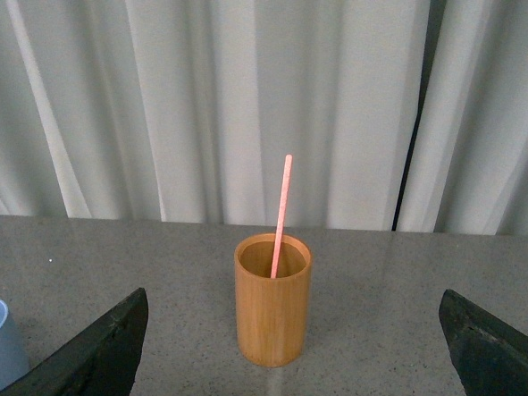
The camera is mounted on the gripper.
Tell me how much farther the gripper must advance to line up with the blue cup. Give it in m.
0.14 meters in the pointing direction.
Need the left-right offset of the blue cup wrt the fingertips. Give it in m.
0.25 meters left to line up with the blue cup.
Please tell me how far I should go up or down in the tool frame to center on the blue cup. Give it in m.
You need 0.21 meters down.
